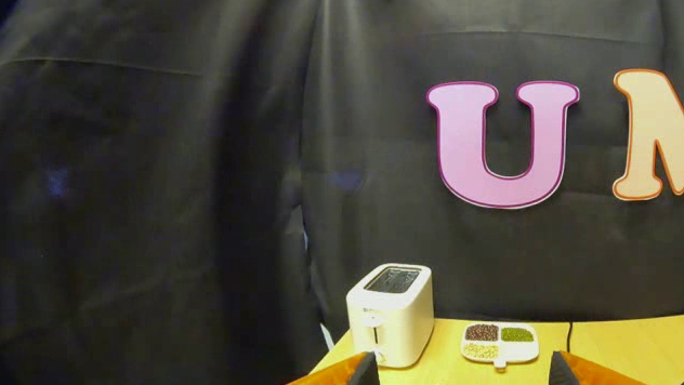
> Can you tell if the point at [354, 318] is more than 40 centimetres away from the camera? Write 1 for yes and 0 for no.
1
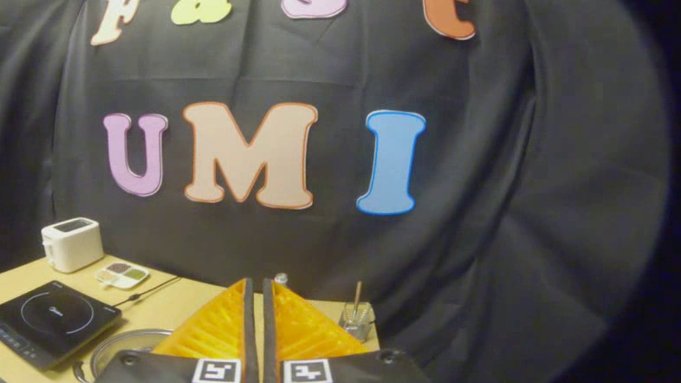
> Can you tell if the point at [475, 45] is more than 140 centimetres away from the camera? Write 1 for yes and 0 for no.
0
